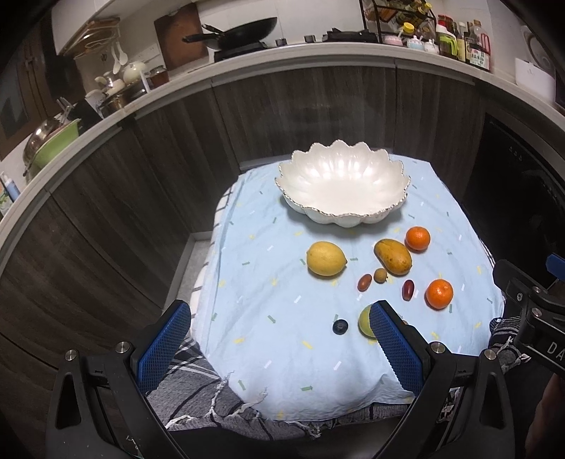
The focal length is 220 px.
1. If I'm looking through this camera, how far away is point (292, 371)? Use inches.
9.9 in.
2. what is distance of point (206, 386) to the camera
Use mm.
223 mm.
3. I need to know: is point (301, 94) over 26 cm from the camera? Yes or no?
Yes.
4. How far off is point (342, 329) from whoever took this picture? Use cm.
27.5 cm.
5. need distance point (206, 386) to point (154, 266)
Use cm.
71.6 cm.
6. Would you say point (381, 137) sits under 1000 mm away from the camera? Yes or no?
Yes.
